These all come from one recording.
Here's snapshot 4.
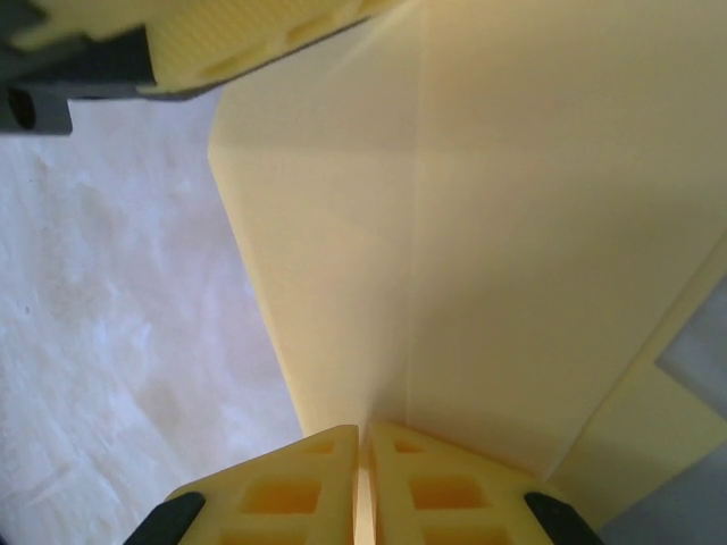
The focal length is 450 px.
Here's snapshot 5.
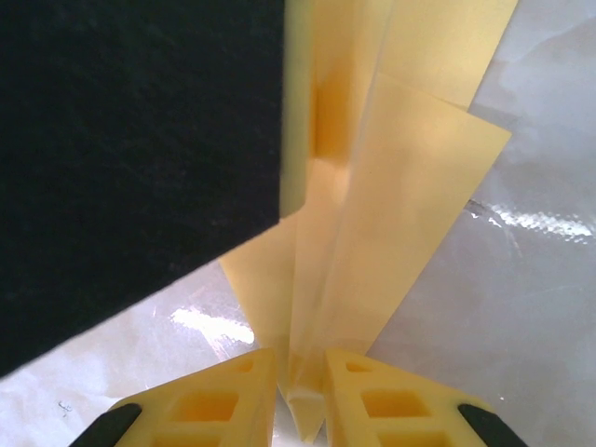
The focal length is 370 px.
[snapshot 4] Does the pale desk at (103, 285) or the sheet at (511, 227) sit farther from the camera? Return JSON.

{"estimate": "pale desk"}

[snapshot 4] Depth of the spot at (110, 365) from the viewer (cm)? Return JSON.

{"estimate_cm": 15.8}

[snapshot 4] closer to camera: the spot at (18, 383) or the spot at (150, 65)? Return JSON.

{"estimate": "spot at (150, 65)"}

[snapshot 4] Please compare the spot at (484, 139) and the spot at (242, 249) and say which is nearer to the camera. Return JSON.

{"estimate": "spot at (484, 139)"}

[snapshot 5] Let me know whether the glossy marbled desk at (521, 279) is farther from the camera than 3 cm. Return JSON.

{"estimate": true}

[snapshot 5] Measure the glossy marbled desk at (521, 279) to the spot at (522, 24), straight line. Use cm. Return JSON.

{"estimate_cm": 5.6}

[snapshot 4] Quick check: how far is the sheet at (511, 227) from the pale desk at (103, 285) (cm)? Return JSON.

{"estimate_cm": 13.8}

